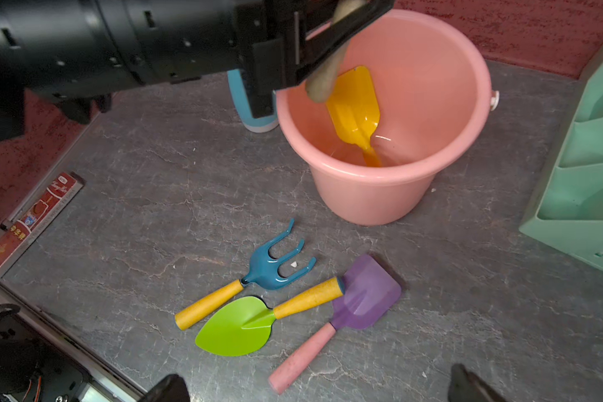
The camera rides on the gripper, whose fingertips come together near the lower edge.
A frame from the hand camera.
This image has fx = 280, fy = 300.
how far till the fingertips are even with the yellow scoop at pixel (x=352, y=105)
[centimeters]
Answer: 36.5
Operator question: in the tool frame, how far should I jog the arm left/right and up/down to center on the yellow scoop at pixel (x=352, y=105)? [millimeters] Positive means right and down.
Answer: 49, -57
